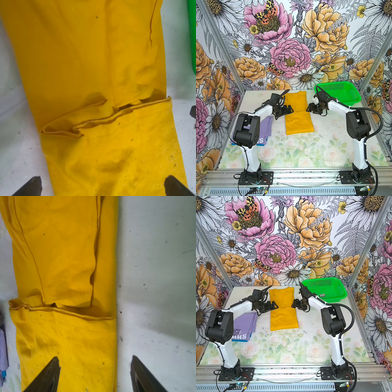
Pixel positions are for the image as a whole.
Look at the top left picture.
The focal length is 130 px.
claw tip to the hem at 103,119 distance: 6.8 cm
